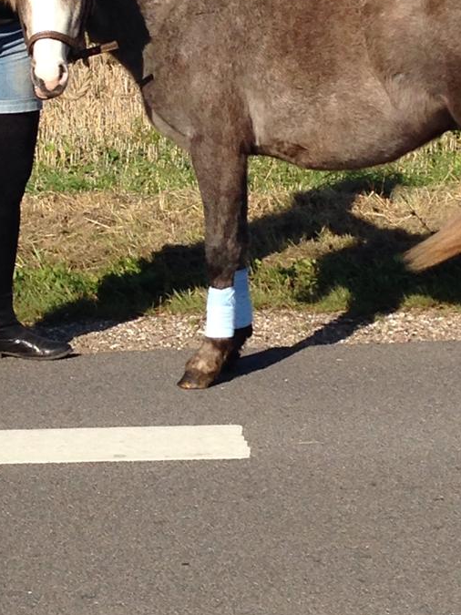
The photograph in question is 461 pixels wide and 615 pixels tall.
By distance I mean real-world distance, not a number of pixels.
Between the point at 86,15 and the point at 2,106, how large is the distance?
658mm

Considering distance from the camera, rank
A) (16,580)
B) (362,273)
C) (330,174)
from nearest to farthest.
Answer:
(16,580) → (362,273) → (330,174)

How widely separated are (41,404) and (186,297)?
1.36m

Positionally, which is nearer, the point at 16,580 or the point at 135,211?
the point at 16,580

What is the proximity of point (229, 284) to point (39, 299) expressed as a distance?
1.20 m

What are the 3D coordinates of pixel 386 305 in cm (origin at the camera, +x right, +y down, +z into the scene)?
(67, -1, 667)

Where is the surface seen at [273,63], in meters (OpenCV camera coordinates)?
(0.16, -0.92, 5.83)

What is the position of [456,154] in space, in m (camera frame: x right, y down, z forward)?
(1.31, -0.88, 8.99)

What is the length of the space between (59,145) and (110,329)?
3167 millimetres

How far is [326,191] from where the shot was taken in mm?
8056

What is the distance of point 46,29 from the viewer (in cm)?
526

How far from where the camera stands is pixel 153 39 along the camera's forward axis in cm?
590

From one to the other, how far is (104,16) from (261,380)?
4.97 feet

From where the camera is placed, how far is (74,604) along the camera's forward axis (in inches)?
156

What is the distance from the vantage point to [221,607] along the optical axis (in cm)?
391

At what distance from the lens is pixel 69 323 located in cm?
660

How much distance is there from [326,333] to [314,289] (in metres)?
0.52

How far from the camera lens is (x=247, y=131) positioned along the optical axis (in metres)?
5.94

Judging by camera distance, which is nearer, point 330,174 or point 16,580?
point 16,580

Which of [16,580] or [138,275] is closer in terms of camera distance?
[16,580]

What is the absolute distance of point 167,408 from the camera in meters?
5.43

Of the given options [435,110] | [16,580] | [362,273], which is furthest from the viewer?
[362,273]

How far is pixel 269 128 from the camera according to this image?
594cm
